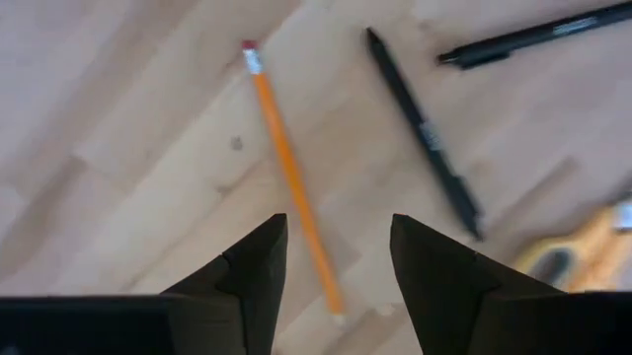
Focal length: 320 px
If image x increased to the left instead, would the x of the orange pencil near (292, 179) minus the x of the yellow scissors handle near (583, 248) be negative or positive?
Positive
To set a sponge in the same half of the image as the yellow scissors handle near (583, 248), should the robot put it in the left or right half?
Right
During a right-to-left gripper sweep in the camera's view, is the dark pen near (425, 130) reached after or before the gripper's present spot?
Before
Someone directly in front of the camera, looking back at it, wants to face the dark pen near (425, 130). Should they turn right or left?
Left
